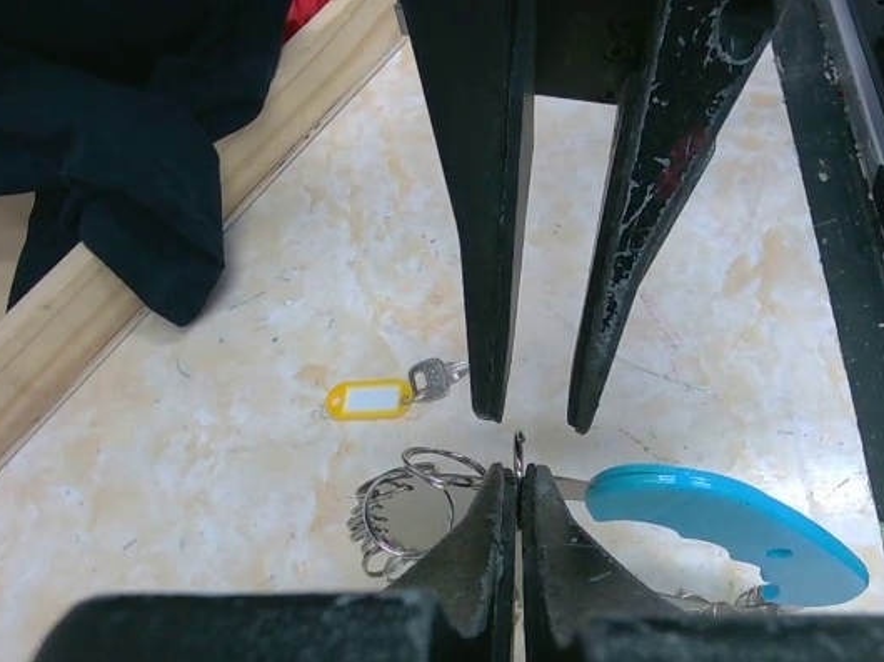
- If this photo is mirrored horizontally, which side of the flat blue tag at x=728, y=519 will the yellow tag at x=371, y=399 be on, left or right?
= right
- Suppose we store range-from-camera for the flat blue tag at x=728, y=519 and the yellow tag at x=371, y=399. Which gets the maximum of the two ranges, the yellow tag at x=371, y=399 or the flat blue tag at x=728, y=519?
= the yellow tag
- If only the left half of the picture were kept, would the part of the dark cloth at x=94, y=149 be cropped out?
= no
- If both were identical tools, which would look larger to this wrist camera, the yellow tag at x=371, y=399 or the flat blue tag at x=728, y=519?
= the flat blue tag
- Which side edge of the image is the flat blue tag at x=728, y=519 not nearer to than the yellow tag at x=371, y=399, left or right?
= left
